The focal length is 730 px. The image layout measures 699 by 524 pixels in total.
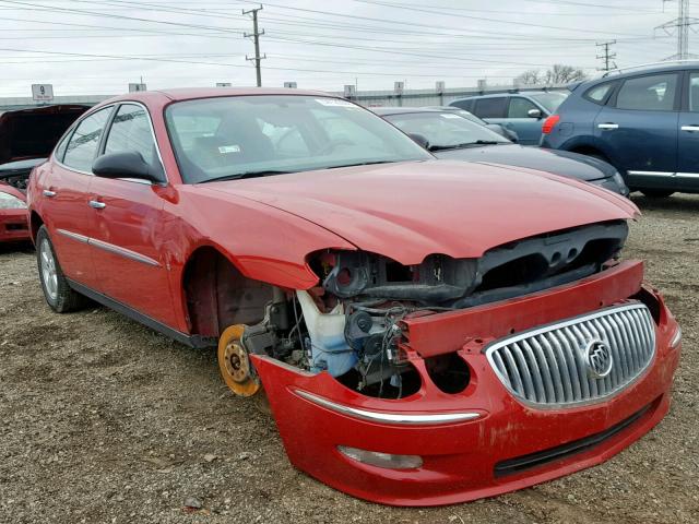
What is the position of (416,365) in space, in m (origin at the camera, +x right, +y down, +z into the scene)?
(0.22, 0.33, 2.37)

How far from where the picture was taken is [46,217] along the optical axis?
16.6 ft

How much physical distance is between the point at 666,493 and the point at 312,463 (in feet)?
4.01

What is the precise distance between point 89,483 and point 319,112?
7.63ft

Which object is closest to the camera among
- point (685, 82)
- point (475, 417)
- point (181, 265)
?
point (475, 417)

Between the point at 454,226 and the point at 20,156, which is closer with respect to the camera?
the point at 454,226

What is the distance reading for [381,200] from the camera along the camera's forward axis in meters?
2.84

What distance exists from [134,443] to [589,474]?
6.04 ft

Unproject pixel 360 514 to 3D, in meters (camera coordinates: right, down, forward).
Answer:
(0.04, 0.85, 2.46)

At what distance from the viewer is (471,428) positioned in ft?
7.63

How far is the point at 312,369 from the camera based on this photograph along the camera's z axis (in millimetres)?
2629

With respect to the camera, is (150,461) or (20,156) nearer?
(150,461)

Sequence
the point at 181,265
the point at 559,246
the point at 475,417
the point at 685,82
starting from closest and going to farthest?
1. the point at 475,417
2. the point at 559,246
3. the point at 181,265
4. the point at 685,82

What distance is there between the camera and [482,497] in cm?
243

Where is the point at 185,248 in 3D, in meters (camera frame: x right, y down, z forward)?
(-0.71, -0.06, 3.19)

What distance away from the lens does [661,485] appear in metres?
2.56

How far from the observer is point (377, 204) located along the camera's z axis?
278 centimetres

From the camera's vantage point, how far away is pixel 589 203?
2.98 m

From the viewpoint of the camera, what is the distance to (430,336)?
7.88 feet

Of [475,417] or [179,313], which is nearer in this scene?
[475,417]

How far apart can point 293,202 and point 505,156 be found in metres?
4.24

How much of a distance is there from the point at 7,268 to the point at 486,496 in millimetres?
6482

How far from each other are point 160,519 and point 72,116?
6666 millimetres
